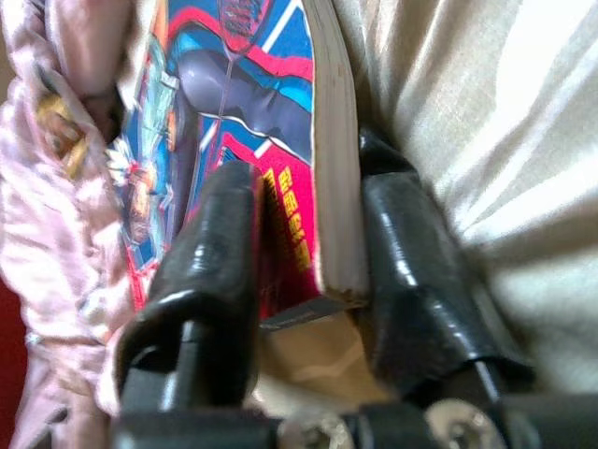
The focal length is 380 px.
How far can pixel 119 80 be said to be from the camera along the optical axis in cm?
31.8

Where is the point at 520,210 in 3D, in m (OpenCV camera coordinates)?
(0.038, -0.002, 0.062)

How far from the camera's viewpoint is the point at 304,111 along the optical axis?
0.087m

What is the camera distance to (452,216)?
0.233 feet

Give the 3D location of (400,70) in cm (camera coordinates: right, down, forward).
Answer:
(2.4, -3.4, 8.4)

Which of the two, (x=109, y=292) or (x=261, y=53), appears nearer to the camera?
(x=261, y=53)

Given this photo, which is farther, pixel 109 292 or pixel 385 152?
pixel 109 292

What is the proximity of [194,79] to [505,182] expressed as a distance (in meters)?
0.126

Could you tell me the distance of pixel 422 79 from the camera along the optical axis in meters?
0.078

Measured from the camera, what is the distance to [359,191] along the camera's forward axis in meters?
0.075

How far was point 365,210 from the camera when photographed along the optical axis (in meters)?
0.071

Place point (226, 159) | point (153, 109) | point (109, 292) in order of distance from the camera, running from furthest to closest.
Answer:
point (109, 292) > point (153, 109) > point (226, 159)

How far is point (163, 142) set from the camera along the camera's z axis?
0.595 ft

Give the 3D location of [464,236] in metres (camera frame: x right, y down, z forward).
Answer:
(0.032, 0.003, 0.069)

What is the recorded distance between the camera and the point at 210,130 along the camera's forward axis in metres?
0.141

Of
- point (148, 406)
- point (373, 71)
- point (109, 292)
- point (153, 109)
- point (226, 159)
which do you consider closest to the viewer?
point (148, 406)

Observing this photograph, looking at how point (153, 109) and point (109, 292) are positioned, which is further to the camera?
point (109, 292)

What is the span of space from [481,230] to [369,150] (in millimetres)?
28

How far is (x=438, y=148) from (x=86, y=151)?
31.4 cm

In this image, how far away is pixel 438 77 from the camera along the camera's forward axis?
0.247ft

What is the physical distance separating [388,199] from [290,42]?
0.055 m

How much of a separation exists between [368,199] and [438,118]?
0.076 ft

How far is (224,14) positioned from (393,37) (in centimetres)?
7.4
